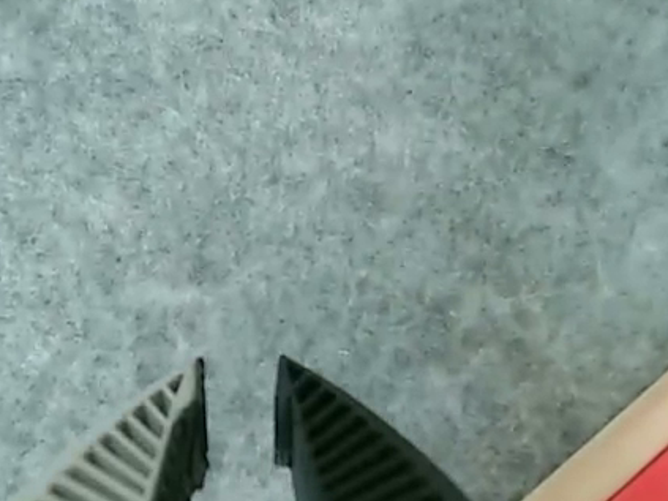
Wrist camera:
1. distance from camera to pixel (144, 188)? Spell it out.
one hundred sixty-eight millimetres
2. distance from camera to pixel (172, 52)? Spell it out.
one hundred seventy-two millimetres
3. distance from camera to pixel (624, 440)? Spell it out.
one hundred eighty millimetres
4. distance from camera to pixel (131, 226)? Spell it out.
one hundred sixty-seven millimetres
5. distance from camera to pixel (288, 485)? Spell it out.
one hundred seventy-one millimetres
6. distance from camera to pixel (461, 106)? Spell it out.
one hundred eighty-six millimetres
